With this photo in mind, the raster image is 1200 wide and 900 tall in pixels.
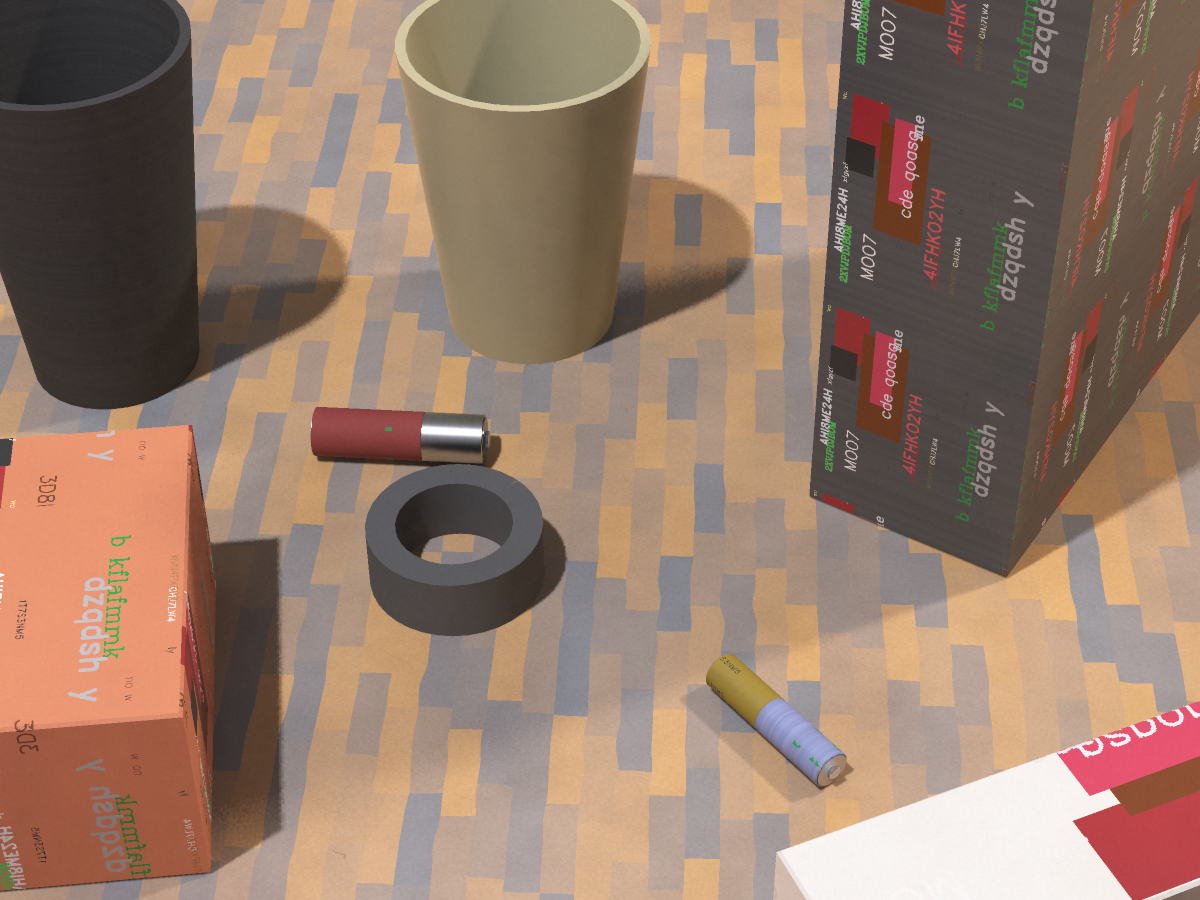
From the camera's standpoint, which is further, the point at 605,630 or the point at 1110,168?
the point at 605,630

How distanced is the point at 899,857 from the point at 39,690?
0.656ft

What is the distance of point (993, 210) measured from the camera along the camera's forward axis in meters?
0.582

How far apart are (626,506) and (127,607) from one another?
16.5cm

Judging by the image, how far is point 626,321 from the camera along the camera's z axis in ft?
2.425

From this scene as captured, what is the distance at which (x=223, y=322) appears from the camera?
740 millimetres

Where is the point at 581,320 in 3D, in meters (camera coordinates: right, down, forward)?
(-0.006, -0.039, 0.717)

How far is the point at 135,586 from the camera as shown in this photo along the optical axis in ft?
1.872

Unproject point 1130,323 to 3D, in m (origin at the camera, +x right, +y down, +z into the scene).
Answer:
(0.150, -0.036, 0.669)

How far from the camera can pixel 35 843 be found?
56.3 centimetres

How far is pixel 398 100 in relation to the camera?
834 mm

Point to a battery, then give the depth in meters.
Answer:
(400, 435), 0.681 meters

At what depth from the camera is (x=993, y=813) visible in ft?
1.778

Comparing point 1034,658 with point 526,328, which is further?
point 526,328

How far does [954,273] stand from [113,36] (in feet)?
0.847

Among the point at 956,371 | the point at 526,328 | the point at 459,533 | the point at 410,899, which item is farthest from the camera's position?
the point at 526,328

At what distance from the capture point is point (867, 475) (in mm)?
659

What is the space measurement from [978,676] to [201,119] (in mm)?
358
